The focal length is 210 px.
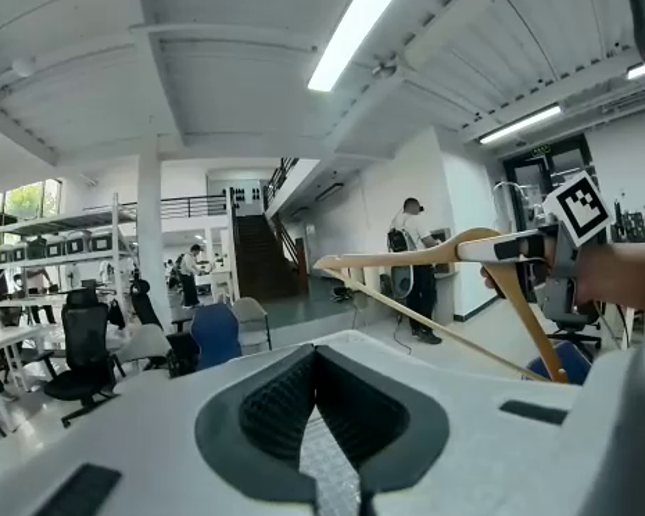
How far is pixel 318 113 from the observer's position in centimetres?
215.7

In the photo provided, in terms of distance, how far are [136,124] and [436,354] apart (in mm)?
4171

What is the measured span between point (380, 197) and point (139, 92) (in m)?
3.748

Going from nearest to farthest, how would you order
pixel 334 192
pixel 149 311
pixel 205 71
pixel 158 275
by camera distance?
1. pixel 205 71
2. pixel 149 311
3. pixel 158 275
4. pixel 334 192

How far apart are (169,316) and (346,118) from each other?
3.186 m

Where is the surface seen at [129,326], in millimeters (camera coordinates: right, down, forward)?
(-1914, 726, 1583)

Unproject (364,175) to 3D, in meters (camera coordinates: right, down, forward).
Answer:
(0.852, -1.656, 3.998)

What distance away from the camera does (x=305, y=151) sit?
271.9 centimetres

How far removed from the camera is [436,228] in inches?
109.72

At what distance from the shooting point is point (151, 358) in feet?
5.042

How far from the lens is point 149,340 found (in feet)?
4.295

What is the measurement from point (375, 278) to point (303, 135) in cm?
262.7

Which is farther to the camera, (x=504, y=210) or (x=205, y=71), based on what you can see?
(x=504, y=210)

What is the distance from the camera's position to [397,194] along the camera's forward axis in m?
3.336

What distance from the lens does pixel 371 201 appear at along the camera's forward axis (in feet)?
12.928

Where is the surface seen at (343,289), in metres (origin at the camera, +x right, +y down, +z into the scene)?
(0.399, 0.599, 3.986)

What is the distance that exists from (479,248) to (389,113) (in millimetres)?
2811

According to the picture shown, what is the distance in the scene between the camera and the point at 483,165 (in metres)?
3.000

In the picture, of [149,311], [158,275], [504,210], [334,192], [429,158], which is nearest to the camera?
[149,311]

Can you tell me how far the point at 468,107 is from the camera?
6.829ft

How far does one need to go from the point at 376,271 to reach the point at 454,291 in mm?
1361

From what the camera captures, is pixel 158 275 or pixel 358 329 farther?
pixel 358 329

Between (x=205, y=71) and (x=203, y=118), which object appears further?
(x=203, y=118)
